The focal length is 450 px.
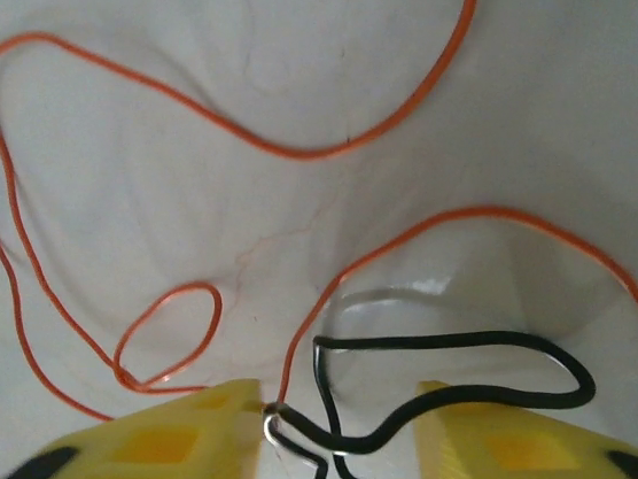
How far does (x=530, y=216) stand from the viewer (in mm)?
78

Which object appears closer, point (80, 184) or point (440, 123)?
point (440, 123)

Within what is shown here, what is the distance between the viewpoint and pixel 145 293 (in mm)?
131

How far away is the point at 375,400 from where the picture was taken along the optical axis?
0.116 meters

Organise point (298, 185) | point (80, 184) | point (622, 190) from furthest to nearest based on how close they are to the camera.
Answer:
point (80, 184) > point (298, 185) > point (622, 190)

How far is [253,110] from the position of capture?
0.291 ft

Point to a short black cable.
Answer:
[461,388]

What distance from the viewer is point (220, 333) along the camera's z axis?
12.7 centimetres

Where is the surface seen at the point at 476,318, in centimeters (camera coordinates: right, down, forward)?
(3.3, 1.6, 9.2)

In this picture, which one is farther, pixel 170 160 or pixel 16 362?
pixel 16 362

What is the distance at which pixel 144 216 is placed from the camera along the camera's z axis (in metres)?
0.115

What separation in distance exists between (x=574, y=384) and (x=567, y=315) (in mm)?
18

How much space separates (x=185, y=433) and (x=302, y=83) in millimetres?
63

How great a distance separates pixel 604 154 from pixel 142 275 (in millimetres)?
113

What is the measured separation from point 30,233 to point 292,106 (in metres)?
0.101

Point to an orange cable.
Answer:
(320, 153)

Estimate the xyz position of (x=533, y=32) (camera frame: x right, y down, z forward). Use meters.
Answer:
(0.031, -0.030, 0.065)

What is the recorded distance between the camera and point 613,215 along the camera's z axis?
0.072 meters

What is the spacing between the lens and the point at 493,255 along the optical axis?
84mm
